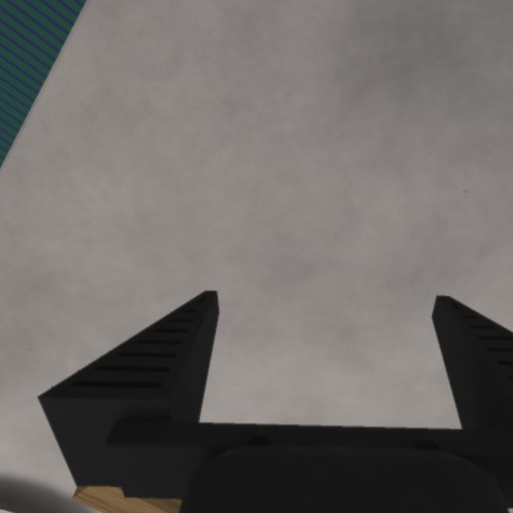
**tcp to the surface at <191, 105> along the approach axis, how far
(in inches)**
2.7 in

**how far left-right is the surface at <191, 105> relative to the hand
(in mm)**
left by 56 mm

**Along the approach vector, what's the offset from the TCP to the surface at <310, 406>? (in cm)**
7.1 cm

